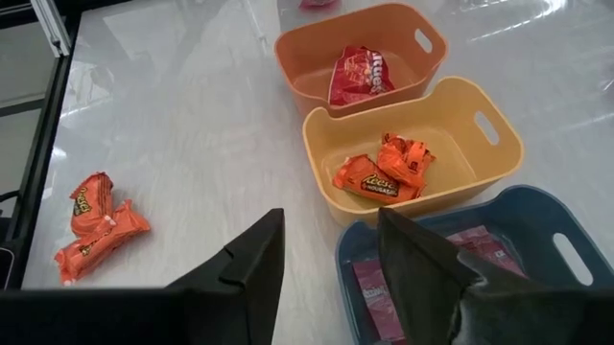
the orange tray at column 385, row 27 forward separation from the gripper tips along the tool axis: 28.3 cm.
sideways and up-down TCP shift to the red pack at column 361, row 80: Right: 4.7 cm, up: 3.1 cm.
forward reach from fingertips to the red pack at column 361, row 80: 24.5 cm.
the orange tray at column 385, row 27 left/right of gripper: Right.
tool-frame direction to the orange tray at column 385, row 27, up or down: Up.
